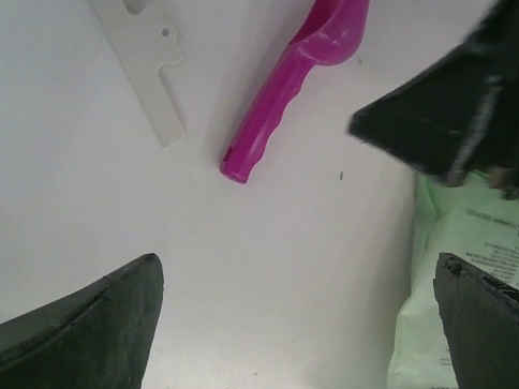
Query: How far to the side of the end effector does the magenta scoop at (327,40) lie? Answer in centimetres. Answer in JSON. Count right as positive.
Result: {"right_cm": 2.1}
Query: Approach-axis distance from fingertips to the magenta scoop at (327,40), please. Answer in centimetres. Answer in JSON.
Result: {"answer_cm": 23.9}
